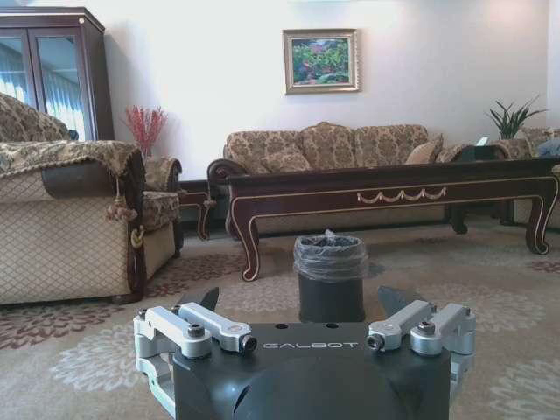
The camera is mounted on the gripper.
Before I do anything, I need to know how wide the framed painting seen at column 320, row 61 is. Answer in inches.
Close to 30.6 inches.
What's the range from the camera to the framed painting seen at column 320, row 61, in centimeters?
Approximately 358.5 centimeters.
